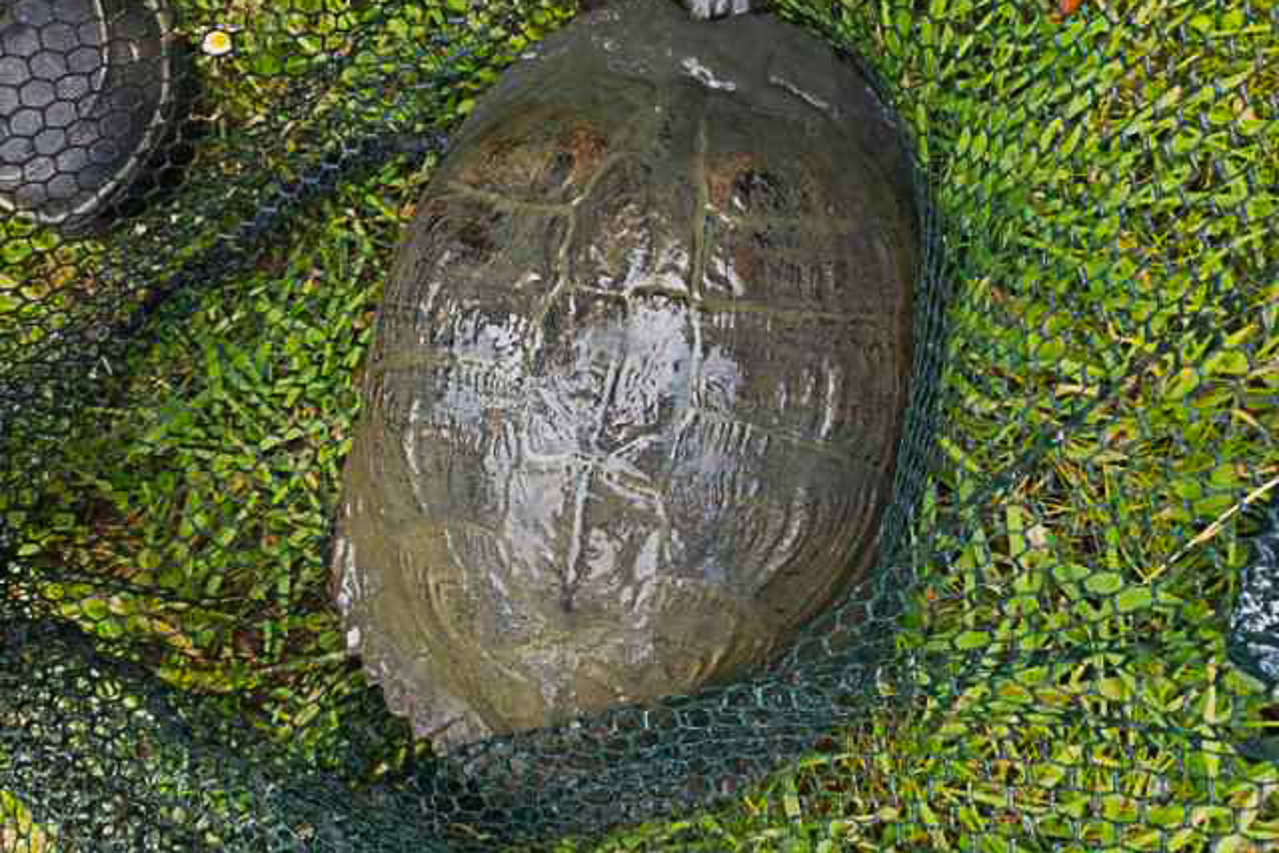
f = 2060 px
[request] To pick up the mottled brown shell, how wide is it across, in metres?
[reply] Somewhere near 0.207 metres.
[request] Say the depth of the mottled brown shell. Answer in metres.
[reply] Looks like 0.764 metres.
